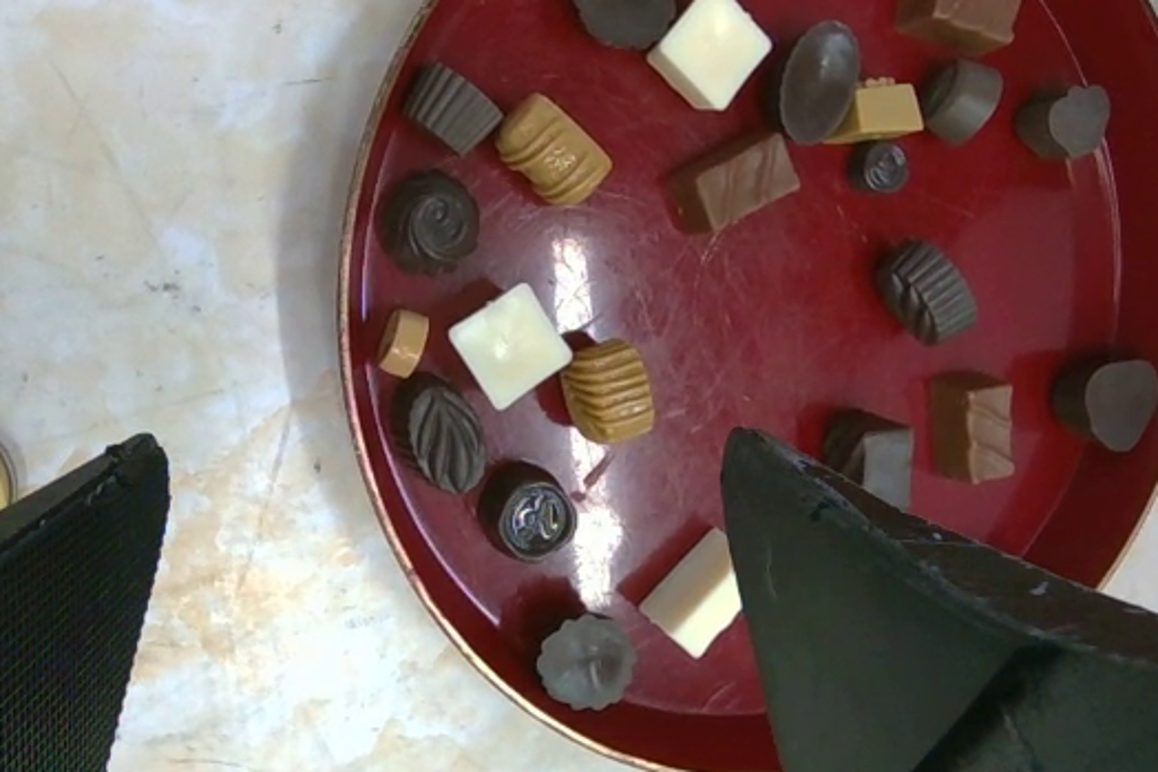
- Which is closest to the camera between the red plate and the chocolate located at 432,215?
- The chocolate.
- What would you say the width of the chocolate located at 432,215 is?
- 26 mm.
